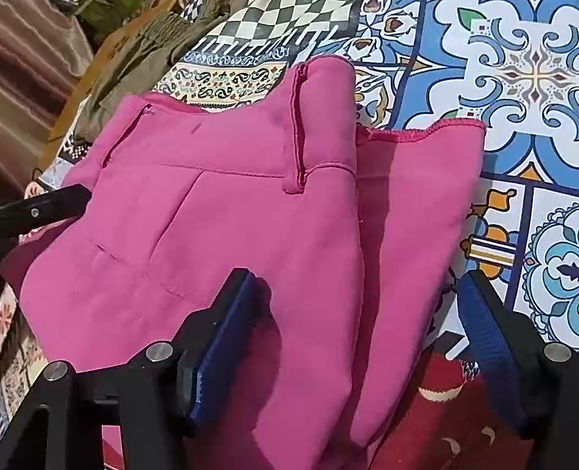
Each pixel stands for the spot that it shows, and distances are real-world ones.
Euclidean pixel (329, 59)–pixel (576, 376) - 12.9 cm.
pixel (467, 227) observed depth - 12.8 cm.
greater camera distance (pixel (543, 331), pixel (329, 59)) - Pixel (329, 59).
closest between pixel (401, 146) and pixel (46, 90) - Pixel (401, 146).
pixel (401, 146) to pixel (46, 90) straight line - 179.7 cm.
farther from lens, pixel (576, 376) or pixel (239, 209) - Pixel (239, 209).
